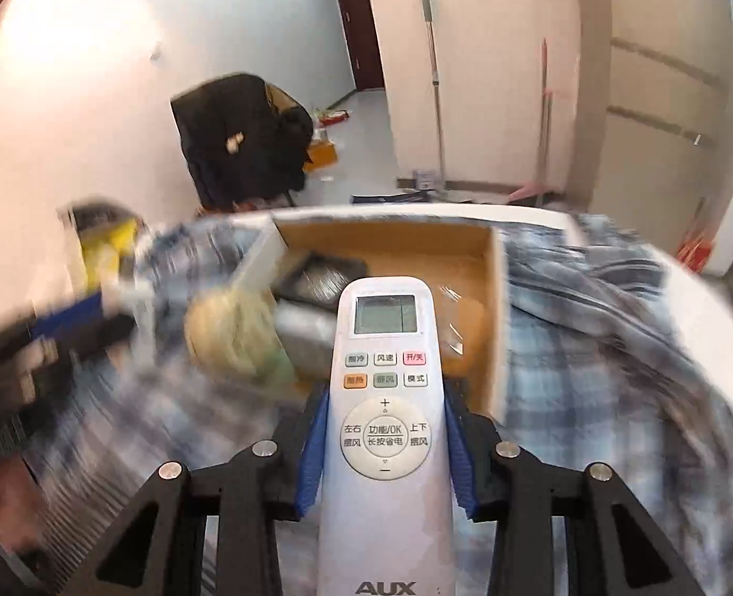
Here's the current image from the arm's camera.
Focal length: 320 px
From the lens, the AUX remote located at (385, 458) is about 9 centimeters away.
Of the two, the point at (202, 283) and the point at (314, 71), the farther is the point at (314, 71).
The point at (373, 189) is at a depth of 187 centimeters.
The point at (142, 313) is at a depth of 14 centimeters.
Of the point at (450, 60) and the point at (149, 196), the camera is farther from the point at (149, 196).
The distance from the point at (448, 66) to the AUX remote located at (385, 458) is 160 centimeters.
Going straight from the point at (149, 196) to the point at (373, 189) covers 135 centimeters.
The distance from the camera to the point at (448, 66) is 118 centimeters.
